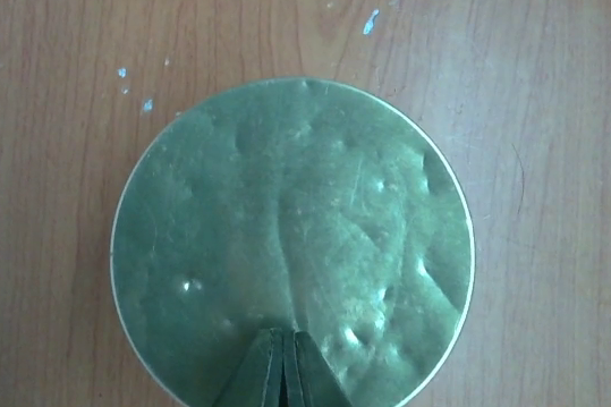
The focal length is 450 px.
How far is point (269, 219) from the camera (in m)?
0.100
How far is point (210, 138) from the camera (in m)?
0.100
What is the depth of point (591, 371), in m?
0.170
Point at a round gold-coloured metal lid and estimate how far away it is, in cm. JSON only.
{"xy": [293, 204], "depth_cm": 10.0}
